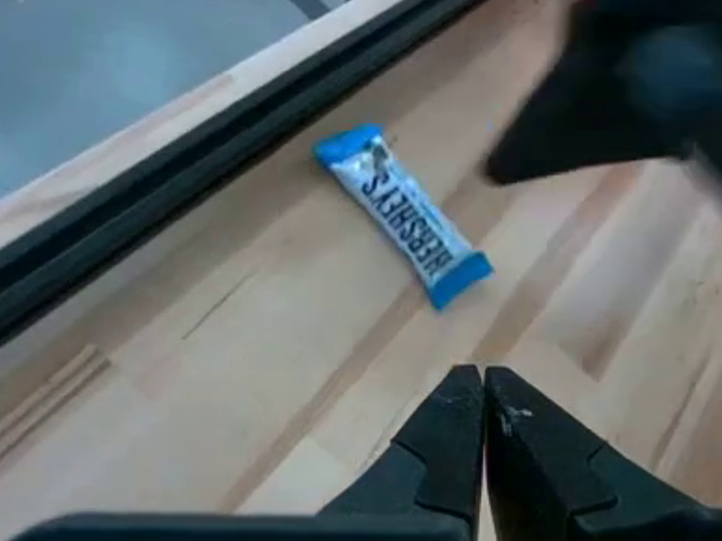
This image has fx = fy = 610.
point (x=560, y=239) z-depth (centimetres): 30.8
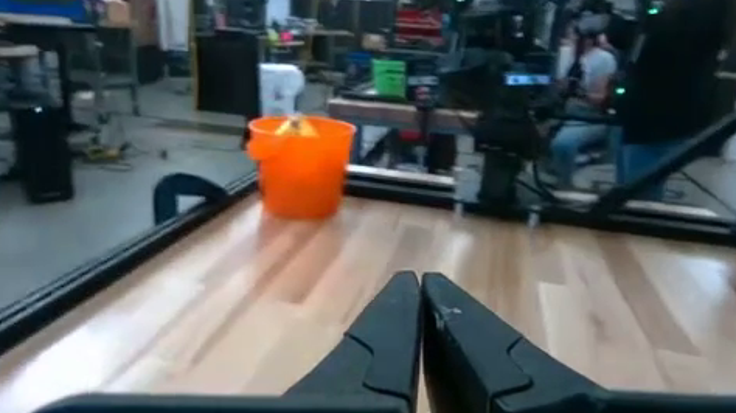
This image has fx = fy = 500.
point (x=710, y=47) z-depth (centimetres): 173.4
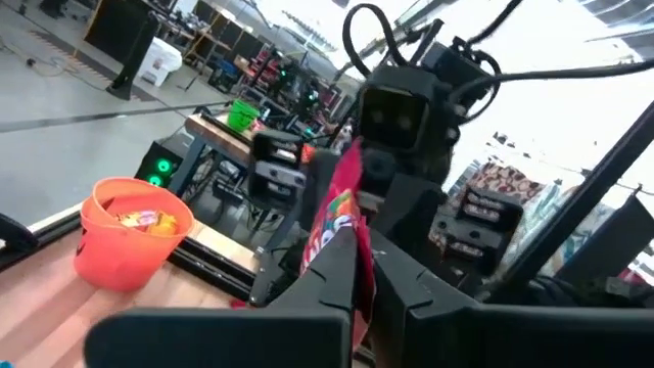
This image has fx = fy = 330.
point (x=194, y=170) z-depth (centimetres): 179.3
